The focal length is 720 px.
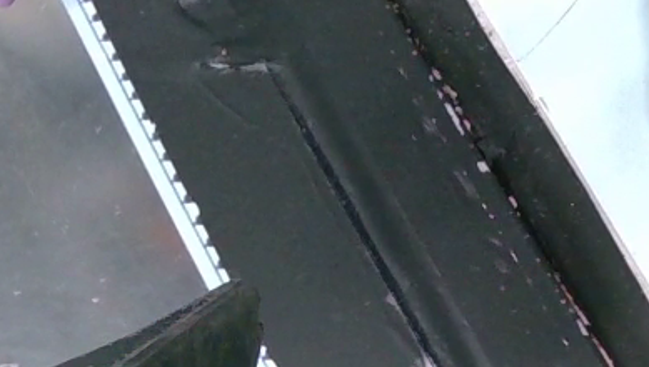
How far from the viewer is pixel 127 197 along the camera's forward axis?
1.111ft

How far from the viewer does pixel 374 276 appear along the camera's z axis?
0.30 meters

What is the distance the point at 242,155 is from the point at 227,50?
4.8 cm

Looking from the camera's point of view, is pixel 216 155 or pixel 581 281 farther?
pixel 216 155

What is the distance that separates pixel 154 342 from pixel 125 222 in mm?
233

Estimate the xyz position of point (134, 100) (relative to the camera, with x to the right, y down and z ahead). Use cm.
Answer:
(-8.2, -3.6, 34.5)

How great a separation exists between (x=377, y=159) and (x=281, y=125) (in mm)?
45

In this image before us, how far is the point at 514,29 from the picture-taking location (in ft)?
0.98

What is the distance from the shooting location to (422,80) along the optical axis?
304 millimetres

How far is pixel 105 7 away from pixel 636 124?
0.798ft

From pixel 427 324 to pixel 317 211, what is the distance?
66 mm

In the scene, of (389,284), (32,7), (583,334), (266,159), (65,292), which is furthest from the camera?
(32,7)

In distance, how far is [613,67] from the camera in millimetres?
283

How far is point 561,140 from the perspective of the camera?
11.34 inches

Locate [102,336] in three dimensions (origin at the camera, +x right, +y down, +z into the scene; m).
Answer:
(-0.093, 0.066, 0.331)

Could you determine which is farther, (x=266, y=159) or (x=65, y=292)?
(x=65, y=292)

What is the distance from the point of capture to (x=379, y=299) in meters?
0.29

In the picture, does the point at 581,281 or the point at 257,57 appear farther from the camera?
the point at 257,57

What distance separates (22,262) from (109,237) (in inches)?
1.68

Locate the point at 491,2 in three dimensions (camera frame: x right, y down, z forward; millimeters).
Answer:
(72, -78, 305)

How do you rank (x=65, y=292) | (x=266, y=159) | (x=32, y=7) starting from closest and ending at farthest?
1. (x=266, y=159)
2. (x=65, y=292)
3. (x=32, y=7)

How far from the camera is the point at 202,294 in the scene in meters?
0.32

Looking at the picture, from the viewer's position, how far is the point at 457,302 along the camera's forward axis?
28.5 cm
